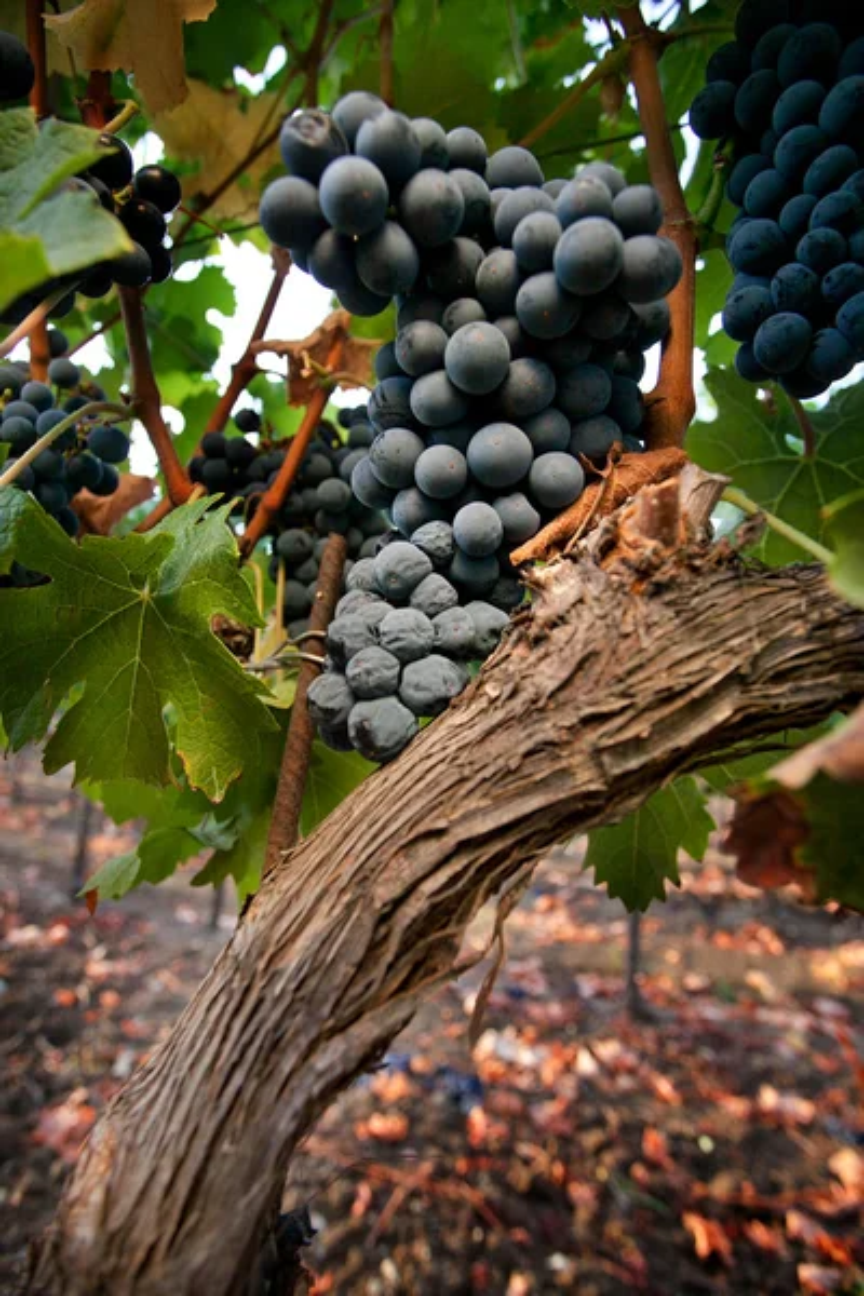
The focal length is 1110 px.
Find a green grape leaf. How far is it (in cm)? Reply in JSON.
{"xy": [651, 845], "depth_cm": 32.3}
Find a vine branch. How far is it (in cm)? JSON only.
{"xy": [301, 716], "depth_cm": 26.7}
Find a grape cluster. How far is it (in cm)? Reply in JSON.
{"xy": [476, 316], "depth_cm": 22.7}
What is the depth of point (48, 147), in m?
0.207
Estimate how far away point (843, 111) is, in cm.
24.6
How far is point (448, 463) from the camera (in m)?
0.231
